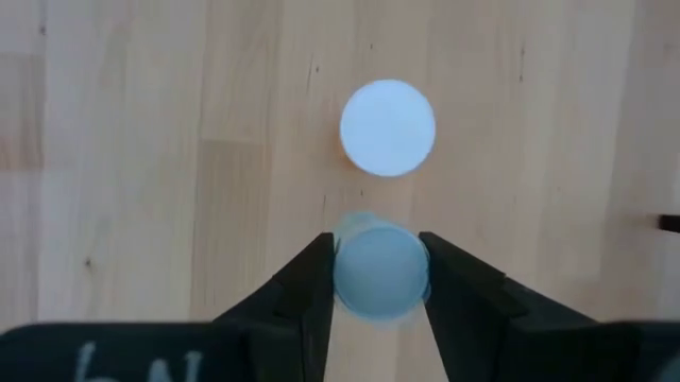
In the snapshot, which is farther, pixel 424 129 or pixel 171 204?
pixel 171 204

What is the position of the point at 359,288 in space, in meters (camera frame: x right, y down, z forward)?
(0.005, 0.026, 0.090)

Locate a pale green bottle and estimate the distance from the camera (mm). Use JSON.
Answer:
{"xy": [379, 278], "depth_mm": 90}

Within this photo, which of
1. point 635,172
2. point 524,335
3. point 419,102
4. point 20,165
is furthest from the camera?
point 635,172

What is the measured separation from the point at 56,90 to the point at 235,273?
0.516 feet

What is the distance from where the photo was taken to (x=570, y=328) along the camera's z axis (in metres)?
0.044

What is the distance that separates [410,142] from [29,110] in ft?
0.756

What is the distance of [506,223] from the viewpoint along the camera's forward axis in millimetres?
234

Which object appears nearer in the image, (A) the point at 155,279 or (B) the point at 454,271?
(B) the point at 454,271

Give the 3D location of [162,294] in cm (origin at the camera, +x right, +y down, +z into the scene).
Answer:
(-11.6, 6.8, 22.1)

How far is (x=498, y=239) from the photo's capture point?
234mm

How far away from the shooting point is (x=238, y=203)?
22.1 centimetres

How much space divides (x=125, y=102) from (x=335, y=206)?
14.6 centimetres

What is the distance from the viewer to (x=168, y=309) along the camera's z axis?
8.74 inches

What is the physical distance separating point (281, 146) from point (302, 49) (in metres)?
0.063

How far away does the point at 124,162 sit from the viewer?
214mm

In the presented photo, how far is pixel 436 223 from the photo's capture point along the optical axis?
231mm

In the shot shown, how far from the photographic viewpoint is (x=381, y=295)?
0.294ft
